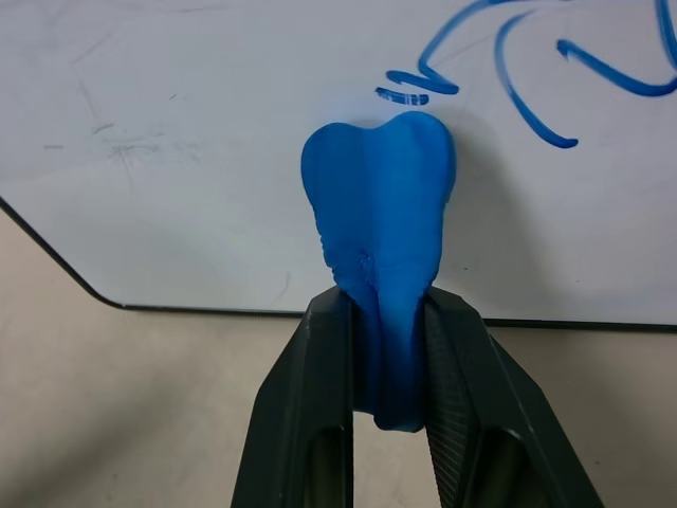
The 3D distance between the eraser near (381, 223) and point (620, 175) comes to 0.060 m.
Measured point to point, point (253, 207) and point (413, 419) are 0.076 m apart.
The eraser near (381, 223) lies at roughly 0.089 m from the camera.
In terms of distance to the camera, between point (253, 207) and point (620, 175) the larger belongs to point (253, 207).
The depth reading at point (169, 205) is 0.132 m.
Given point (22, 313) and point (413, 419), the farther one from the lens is point (22, 313).
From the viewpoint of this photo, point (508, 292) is 0.133 m away.
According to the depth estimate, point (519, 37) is 0.082 m from the camera.
